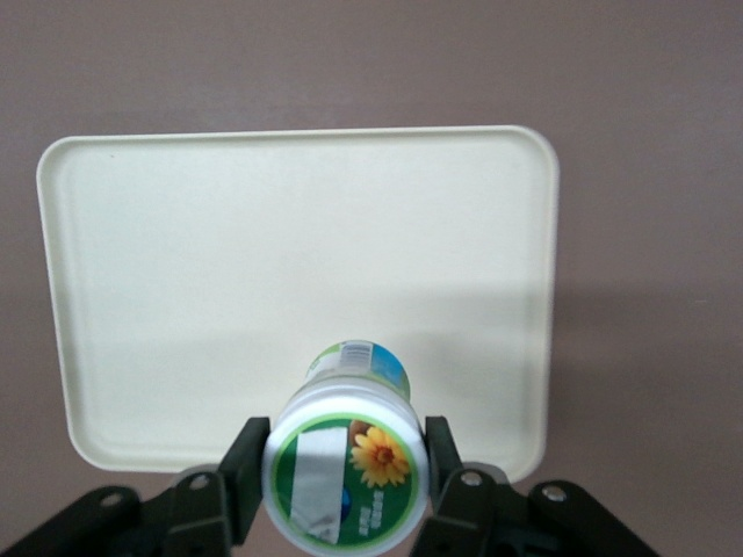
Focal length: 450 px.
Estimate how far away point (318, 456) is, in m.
0.138
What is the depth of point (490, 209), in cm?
32.6
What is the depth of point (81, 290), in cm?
35.6
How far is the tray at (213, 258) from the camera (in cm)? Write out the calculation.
Physical span ≈ 39.0 cm
Edge pixels: (52, 303), (550, 303)
Apparent span = 550 - 52 = 498 px
Depth = focal length * physical span / apparent span = 450 * 39.0 / 498 = 35.2 cm
